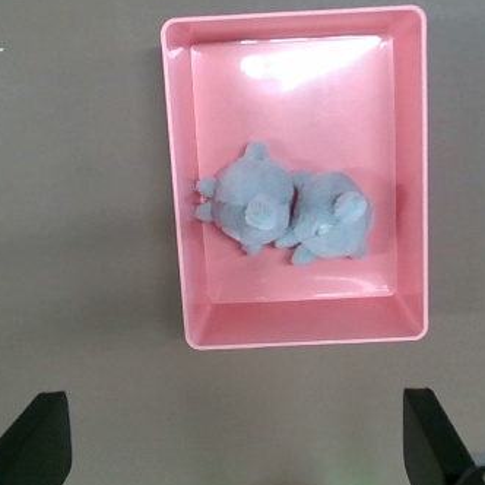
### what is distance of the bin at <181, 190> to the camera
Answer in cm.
56.7 cm

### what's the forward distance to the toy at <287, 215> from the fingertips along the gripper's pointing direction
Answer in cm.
42.0 cm

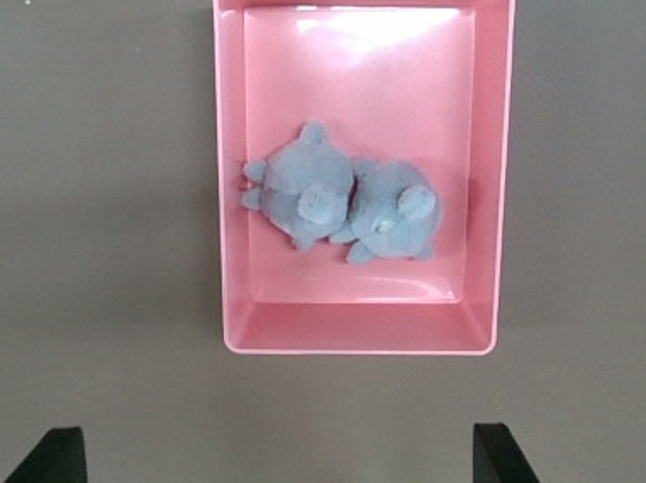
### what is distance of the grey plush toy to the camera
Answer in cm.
58.7 cm

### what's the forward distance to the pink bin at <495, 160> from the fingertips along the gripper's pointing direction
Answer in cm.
41.1 cm

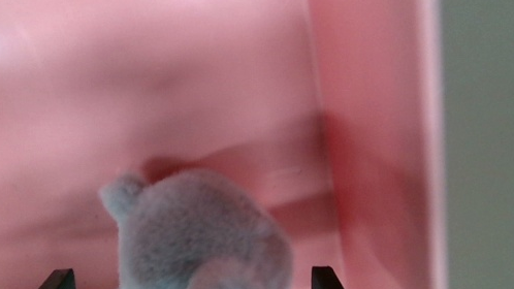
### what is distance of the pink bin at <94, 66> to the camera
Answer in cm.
19.7 cm

